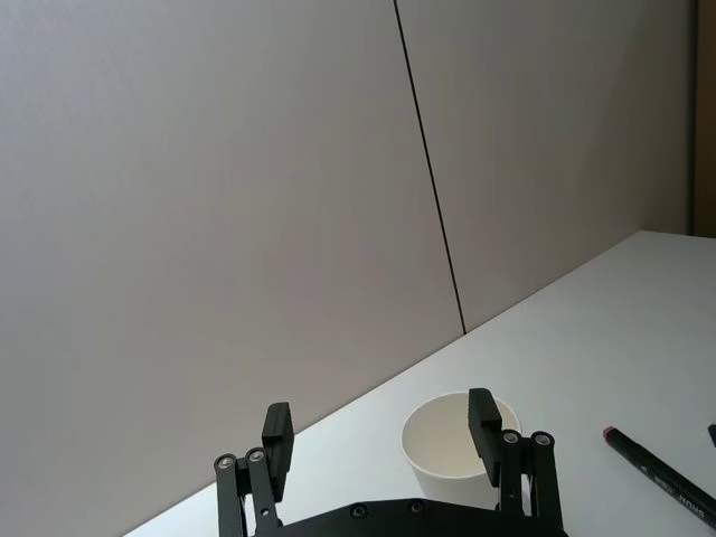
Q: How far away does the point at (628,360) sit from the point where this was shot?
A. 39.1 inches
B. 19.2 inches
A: B
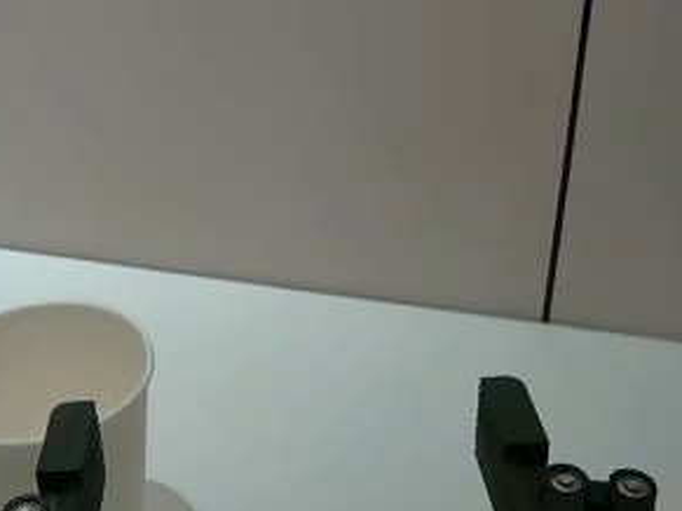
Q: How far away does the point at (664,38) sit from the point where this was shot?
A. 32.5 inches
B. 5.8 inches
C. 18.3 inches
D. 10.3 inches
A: C
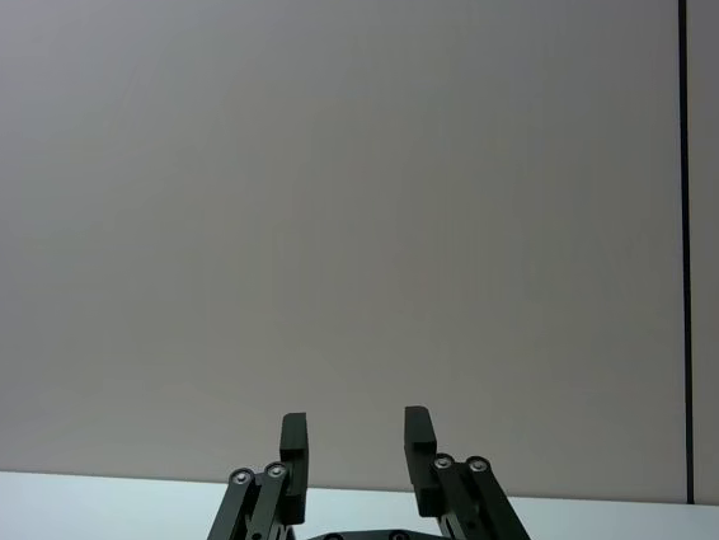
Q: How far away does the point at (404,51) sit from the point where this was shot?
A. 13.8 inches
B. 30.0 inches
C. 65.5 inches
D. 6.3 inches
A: A
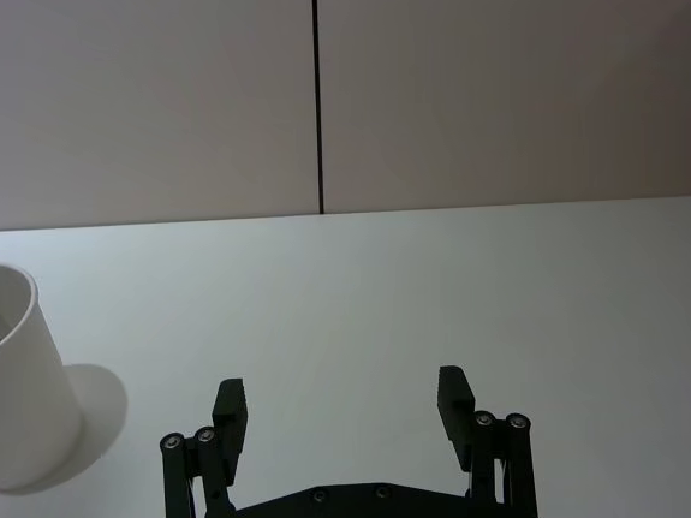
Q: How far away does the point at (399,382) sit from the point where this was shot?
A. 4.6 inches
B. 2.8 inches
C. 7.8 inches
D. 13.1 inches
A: D
